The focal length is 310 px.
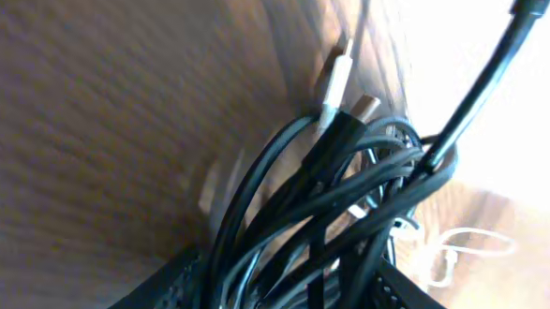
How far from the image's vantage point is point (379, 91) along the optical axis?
0.466ft

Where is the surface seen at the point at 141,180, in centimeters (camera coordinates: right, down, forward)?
(-3.4, 0.6, 7.7)

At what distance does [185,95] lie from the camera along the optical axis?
0.076m

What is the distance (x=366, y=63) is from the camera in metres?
0.126

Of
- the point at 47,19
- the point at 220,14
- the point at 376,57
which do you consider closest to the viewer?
the point at 47,19

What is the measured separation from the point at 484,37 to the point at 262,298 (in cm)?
23.8

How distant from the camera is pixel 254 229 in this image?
94 millimetres

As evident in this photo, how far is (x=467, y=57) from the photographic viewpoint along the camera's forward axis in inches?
8.20

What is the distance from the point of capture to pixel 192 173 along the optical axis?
3.42 inches

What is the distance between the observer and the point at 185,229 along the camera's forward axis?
0.092 meters

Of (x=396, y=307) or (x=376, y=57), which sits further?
(x=376, y=57)

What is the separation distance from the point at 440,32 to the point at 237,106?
13.8cm

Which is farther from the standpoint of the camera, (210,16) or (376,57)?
(376,57)

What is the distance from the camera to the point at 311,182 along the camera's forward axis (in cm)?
9.3

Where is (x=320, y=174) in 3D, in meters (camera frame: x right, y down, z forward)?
(0.014, 0.006, 0.093)

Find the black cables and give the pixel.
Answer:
(349, 172)

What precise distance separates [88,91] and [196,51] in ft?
0.084

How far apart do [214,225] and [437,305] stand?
6.6 centimetres
